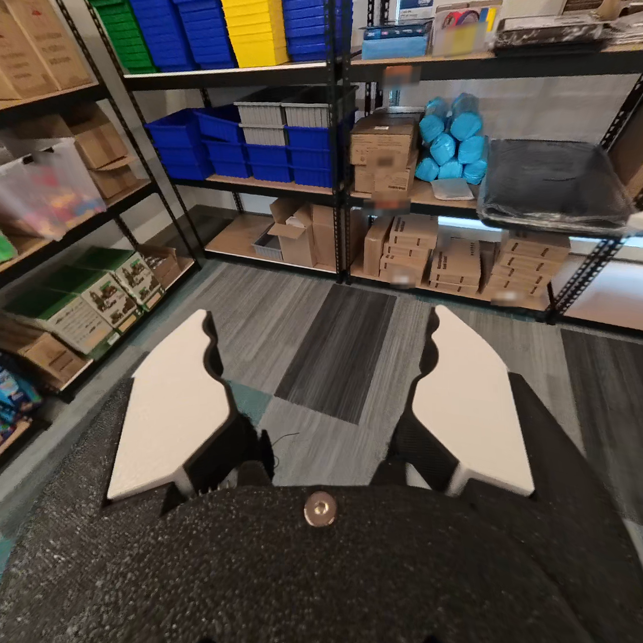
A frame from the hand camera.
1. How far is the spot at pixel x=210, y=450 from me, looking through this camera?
6.5 centimeters or so.
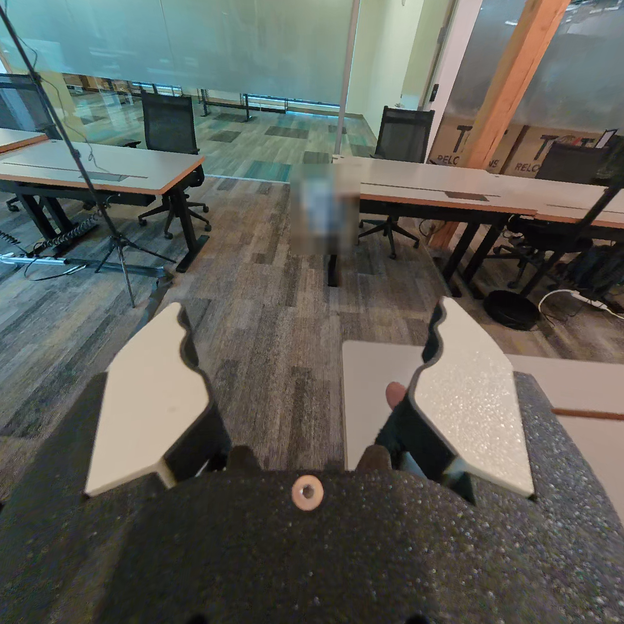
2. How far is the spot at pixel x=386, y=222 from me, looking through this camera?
255.9 centimeters or so.
